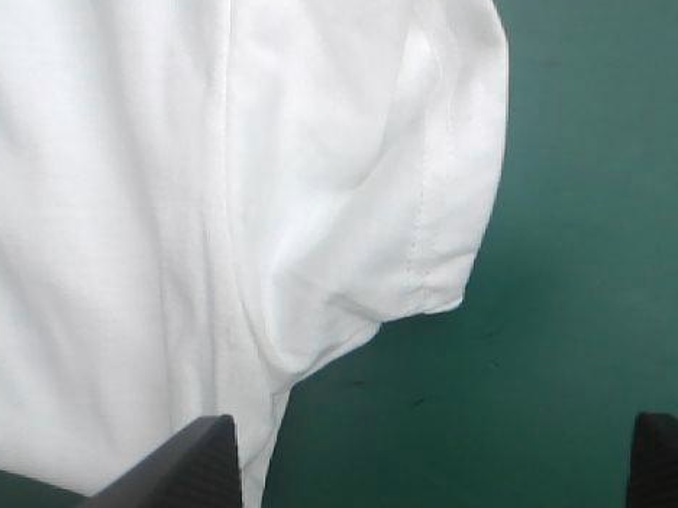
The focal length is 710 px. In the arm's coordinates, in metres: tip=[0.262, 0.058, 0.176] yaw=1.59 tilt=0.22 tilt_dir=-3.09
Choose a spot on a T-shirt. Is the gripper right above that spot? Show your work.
T-shirt: at (135, 181)
Where the gripper would land: (427, 336)
Offset right in the picture ~ -0.083 m
Offset up in the picture ~ 0.046 m
Picture right, in the arm's axes = (cos(yaw), sin(yaw)) = (cos(1.59), sin(1.59)) = (-0.019, 1.000)
Picture up, in the arm's axes = (-sin(yaw), cos(yaw)) = (-1.000, -0.019)
Move = offset right * picture right + offset up * picture up = -0.083 * (-0.019, 1.000) + 0.046 * (-1.000, -0.019) = (-0.044, -0.084) m
New position = tip + move = (0.262, 0.058) + (-0.044, -0.084) = (0.218, -0.026) m
Distance to move = sqrt((-0.044)**2 + (-0.084)**2) = 0.095 m
Lined up (within 0.02 m)? 0.095 >= 0.02, so no
